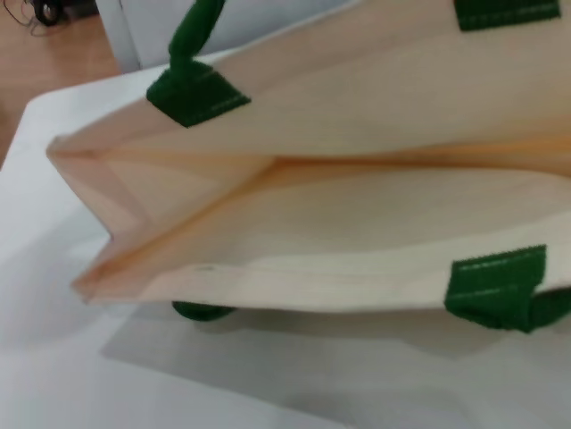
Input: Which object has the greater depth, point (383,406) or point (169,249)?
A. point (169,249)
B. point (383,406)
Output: A. point (169,249)
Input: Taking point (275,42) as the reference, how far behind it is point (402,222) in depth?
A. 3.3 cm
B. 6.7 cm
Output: B. 6.7 cm
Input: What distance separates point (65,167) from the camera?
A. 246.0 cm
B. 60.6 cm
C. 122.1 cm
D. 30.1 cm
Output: D. 30.1 cm
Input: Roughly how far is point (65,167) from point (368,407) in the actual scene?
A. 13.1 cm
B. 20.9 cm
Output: B. 20.9 cm
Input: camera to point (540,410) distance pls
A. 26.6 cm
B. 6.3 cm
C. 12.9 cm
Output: A. 26.6 cm
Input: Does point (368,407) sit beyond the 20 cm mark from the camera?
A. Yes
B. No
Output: A. Yes
